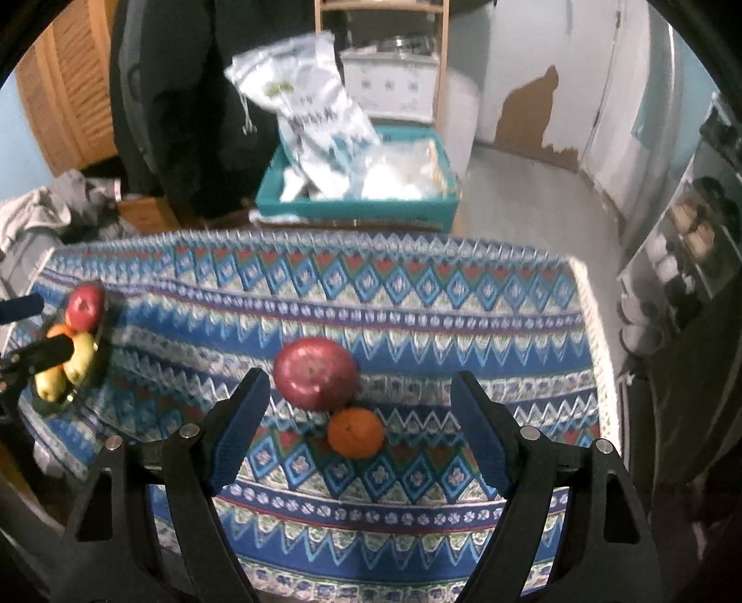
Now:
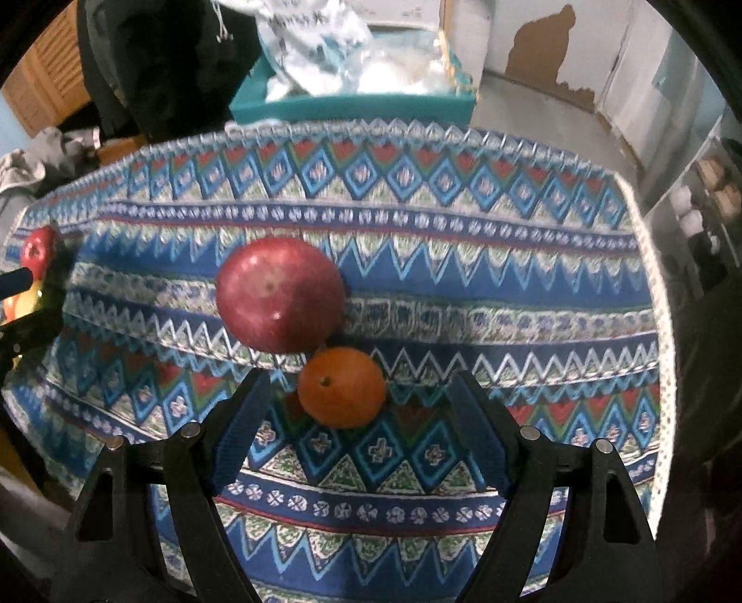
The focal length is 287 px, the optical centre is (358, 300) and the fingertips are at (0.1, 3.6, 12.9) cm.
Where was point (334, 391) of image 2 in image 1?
[352, 433]
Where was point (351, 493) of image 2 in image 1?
[361, 503]
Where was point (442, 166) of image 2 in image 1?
[426, 275]
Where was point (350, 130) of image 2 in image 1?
[359, 245]
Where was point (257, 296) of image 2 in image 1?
[304, 376]
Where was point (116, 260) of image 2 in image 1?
[168, 330]
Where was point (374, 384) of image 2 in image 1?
[377, 430]
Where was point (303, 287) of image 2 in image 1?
[335, 372]
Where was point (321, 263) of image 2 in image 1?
[343, 354]
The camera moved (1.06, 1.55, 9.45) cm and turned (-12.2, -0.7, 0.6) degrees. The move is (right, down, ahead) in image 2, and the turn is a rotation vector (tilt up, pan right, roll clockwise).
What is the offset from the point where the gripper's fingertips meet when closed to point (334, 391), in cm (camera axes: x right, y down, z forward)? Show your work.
Match in image 1: (352, 433)
Lens distortion: too large to triangulate
Depth by eye ~ 13.3 cm
Right of the camera ~ -1.2 cm
Down from the camera ~ 4.4 cm
Offset = (right, down, depth) - fingertips = (-1.2, 4.4, 13.3) - (0.1, 3.6, 12.9) = (-1.3, 0.8, 0.4) cm
Between the fingers? yes
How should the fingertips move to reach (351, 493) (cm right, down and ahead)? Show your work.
Match in image 1: (361, 503)
Lens distortion: too large to triangulate
Depth by eye ~ 14.1 cm
Right of the camera ~ -0.4 cm
Down from the camera ~ 11.4 cm
Offset = (right, down, depth) - fingertips = (-0.4, 11.4, 14.1) - (0.1, 3.6, 12.9) = (-0.5, 7.8, 1.2) cm
Between the fingers? no
